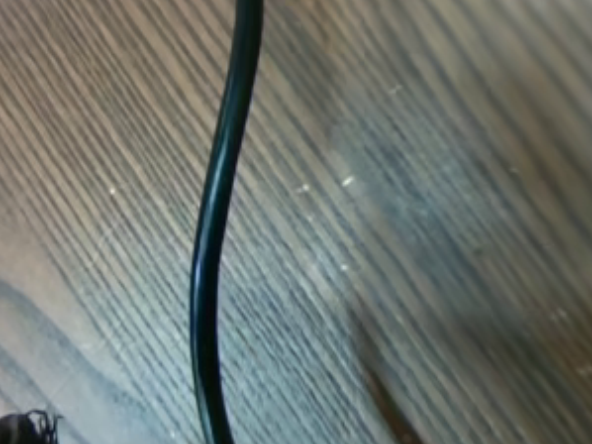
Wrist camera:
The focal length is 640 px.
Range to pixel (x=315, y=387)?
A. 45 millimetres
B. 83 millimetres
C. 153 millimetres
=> C.
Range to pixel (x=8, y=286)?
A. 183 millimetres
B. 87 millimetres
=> A.
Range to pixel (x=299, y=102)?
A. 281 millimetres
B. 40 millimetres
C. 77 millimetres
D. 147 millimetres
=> D.
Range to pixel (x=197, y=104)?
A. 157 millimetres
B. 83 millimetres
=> A.
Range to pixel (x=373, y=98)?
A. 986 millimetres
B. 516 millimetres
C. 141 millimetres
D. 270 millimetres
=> C.
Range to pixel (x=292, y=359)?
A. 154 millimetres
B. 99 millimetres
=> A.
